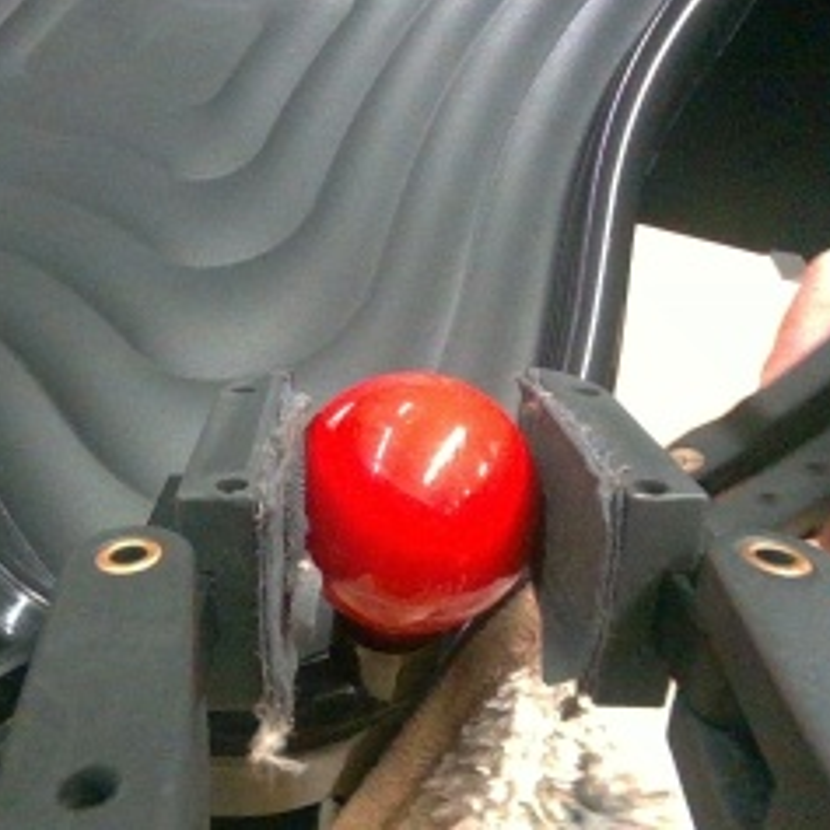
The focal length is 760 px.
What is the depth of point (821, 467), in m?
0.14
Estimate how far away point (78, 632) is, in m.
0.06
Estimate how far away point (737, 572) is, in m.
0.07
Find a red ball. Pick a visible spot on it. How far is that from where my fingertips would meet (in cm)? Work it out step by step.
Where the fingertips would meet: at (404, 424), depth ≈ 11.2 cm
Red ball: at (418, 506), depth ≈ 9.2 cm
Forward = object depth - fingertip depth = 9.2 - 11.2 = -2.0 cm
Right of the fingertips ≈ 0.0 cm
Down from the fingertips ≈ 1.0 cm
Distance = √(forward² + right² + down²) = √((-2.0)² + 0.0² + 1.0²) = 2.2 cm
